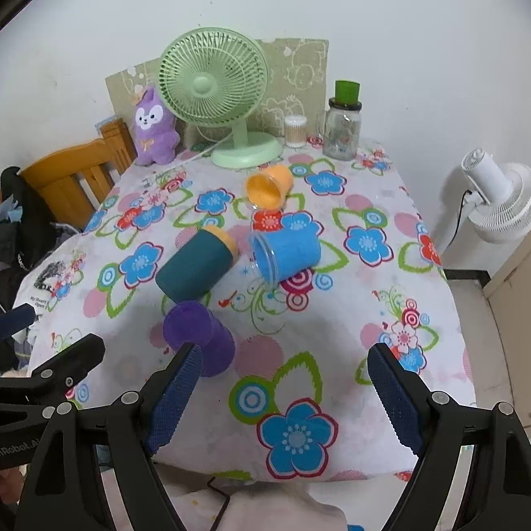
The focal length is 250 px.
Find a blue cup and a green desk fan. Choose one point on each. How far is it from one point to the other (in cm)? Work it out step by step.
Blue cup: pixel (285, 251), depth ≈ 29.9 cm
Green desk fan: pixel (212, 78), depth ≈ 31.1 cm
Difference across the image ≈ 33.0 cm
Depth difference = 31.1 - 29.9 = 1.2 cm
Straight-line distance = sqrt(difference across the image^2 + depth difference^2) = sqrt(33.0^2 + 1.2^2) = 33.0 cm
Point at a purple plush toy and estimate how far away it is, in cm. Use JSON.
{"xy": [155, 135], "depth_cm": 49.7}
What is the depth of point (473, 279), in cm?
118.6
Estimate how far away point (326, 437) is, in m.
0.232
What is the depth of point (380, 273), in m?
0.350
